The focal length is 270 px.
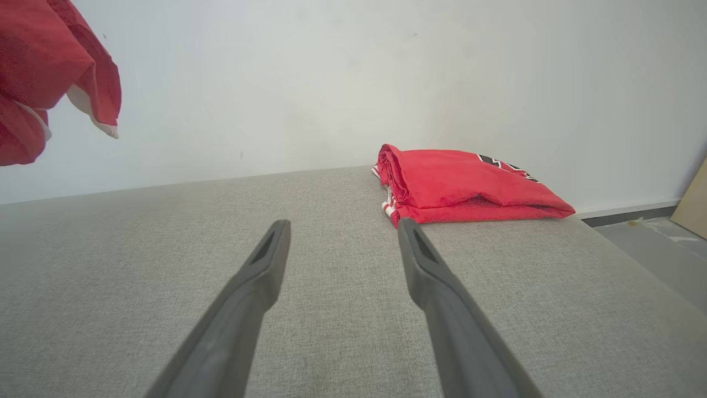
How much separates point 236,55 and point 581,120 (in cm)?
77.9

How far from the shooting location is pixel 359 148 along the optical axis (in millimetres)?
607

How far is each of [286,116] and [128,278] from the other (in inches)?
16.59

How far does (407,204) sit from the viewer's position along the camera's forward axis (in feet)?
0.976

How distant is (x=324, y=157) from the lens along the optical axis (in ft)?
1.996

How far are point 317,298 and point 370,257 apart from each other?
0.211 ft

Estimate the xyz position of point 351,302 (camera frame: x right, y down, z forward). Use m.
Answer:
(-0.003, 0.066, 0.216)

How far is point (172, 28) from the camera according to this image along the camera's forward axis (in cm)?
46.4

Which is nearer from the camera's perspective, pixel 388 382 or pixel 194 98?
pixel 388 382

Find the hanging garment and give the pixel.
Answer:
[49, 67]

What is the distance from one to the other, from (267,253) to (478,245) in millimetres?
233

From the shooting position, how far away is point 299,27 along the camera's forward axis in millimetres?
487

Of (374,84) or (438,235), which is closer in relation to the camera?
(438,235)

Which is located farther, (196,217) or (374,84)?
(374,84)

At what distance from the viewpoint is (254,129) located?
56.5cm

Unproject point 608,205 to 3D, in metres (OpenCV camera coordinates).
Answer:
(0.738, -0.041, 0.759)

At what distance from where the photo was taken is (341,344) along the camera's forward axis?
0.189 m

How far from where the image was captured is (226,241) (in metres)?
0.280
